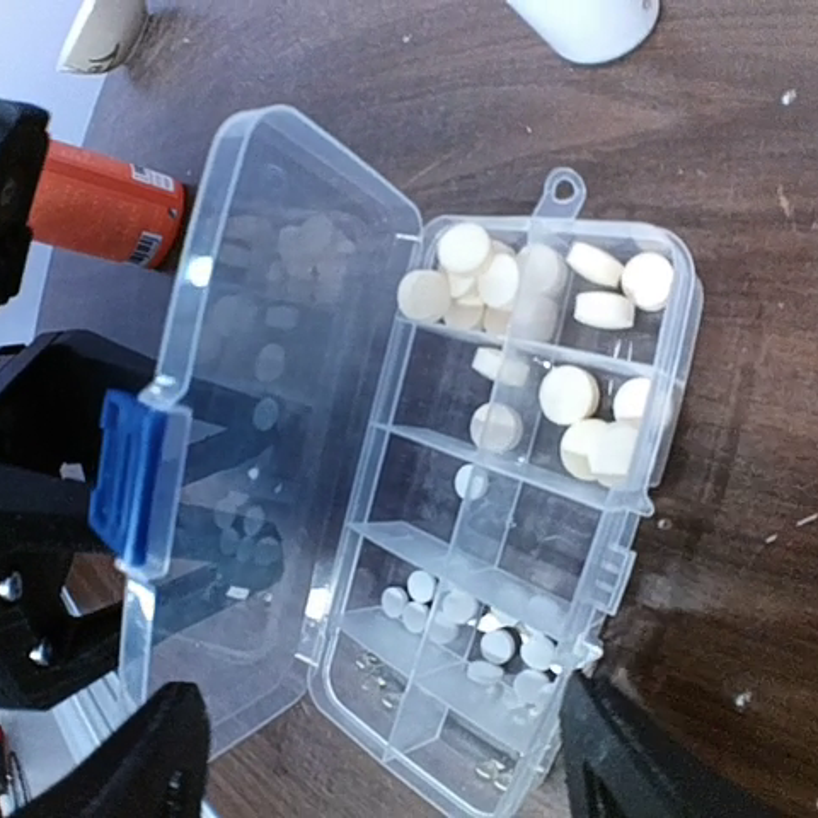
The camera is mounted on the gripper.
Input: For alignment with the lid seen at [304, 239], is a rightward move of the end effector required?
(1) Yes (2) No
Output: 2
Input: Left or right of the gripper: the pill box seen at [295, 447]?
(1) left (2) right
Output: 1
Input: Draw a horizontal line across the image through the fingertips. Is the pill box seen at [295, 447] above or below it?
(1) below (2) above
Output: 2
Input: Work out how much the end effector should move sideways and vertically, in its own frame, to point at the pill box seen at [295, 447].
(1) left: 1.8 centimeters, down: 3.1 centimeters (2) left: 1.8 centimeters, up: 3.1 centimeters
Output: 2
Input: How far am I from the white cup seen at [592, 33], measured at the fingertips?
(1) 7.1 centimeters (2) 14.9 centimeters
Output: 2
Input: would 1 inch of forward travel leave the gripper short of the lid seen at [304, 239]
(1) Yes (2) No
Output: 1
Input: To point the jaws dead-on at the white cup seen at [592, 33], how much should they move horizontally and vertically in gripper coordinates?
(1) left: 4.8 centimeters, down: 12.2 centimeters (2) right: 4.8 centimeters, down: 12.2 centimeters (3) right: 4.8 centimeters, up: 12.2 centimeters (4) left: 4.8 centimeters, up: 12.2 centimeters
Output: 3
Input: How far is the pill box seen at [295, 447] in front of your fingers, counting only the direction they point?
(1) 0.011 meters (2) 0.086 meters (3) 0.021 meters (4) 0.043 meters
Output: 4
